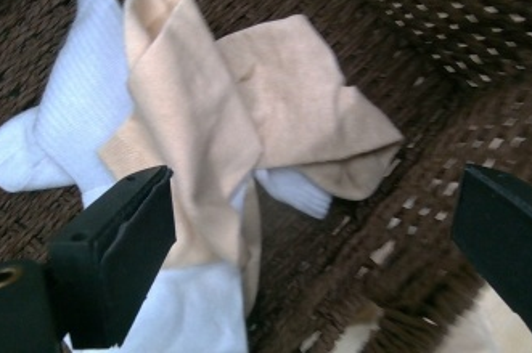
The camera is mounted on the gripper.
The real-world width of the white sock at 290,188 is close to 18 millimeters.
